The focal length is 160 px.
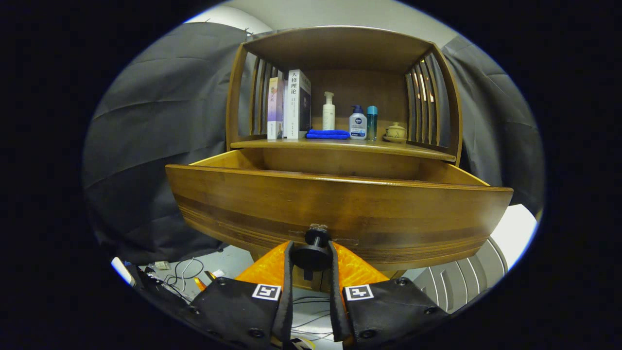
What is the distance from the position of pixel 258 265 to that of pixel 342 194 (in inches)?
3.80

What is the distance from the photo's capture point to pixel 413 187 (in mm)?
124

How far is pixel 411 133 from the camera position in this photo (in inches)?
19.97

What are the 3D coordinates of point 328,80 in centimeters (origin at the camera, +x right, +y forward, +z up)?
(5.6, 53.8, 48.2)

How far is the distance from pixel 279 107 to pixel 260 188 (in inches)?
15.59

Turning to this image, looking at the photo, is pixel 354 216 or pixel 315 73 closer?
pixel 354 216

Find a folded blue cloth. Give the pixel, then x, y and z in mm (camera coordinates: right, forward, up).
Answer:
[327,132], at (39, 471, 174)

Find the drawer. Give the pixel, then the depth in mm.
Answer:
(335, 214), 147 mm

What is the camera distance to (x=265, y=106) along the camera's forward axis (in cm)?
45.8

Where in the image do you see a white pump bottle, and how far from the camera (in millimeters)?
(329, 112), 494 millimeters

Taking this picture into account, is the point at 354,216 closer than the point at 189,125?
Yes

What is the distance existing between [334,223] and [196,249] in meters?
1.218

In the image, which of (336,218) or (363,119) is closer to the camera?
(336,218)

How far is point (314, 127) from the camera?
612mm

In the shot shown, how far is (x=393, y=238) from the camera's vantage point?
147mm

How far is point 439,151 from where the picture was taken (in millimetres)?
298

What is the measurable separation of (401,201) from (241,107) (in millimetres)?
962

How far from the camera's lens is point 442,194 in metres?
0.119

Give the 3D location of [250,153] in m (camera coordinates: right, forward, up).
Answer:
(-0.177, 0.401, 0.086)

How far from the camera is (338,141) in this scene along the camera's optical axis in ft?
1.254

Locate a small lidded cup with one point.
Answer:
(395, 131)

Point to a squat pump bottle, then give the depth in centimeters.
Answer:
(357,124), 48.4 centimeters

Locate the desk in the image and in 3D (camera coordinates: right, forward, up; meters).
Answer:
(413, 149), at (0.204, 0.281, 0.075)
